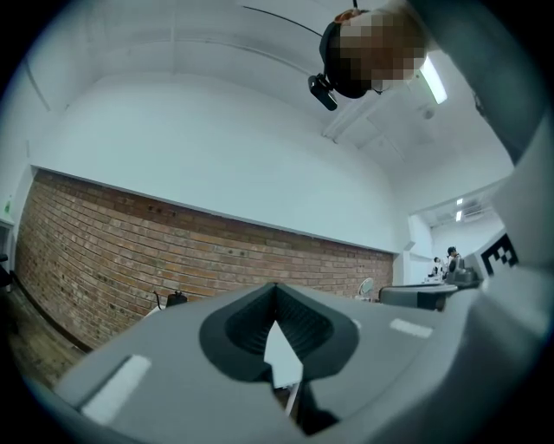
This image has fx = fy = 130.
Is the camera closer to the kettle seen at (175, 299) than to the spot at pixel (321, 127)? yep
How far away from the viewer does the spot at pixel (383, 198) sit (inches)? From where the picture was taken, the spot at pixel (383, 198) is about 70.4 in away.
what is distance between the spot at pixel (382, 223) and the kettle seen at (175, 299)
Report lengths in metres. Going straight from the spot at pixel (382, 223) to the kettle seen at (175, 299) covers 2.314 m.
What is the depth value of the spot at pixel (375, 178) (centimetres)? From the lens, the spot at pixel (375, 178) is about 183.7 cm away.
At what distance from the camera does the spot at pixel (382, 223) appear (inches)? The spot at pixel (382, 223) has a depth from the camera of 61.8 in.
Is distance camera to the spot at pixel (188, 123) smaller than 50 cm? nope
